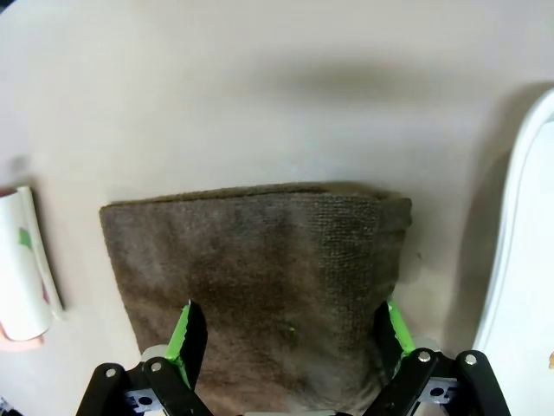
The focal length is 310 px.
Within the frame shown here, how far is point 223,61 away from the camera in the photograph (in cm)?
13.7

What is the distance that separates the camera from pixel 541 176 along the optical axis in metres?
0.114

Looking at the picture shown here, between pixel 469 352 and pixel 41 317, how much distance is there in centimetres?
25.9

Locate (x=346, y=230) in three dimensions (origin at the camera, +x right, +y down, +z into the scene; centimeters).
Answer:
(2.9, 0.6, 12.9)

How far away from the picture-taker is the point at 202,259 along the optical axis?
15.5 cm

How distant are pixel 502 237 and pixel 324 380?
0.113 meters

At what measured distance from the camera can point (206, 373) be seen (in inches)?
6.95

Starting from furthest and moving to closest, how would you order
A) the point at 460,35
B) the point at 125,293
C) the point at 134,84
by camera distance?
the point at 125,293
the point at 134,84
the point at 460,35

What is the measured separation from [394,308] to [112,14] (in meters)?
0.218

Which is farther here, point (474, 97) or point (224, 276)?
point (224, 276)

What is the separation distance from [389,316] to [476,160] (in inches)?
3.17

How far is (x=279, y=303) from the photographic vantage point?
148 millimetres

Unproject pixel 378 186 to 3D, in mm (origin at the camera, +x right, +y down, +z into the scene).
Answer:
(46, -12, 137)

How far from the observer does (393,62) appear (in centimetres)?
12.1

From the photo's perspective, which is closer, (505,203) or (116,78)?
(505,203)

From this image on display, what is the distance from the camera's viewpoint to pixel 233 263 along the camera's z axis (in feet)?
0.494

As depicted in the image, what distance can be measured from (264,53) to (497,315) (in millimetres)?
180

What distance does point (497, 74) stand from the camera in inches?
4.32

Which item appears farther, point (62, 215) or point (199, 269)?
point (62, 215)

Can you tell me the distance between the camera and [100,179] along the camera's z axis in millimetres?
171

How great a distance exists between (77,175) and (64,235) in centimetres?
5.0

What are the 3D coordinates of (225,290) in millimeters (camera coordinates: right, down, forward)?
(-26, 39, 156)

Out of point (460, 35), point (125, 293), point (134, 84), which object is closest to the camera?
point (460, 35)
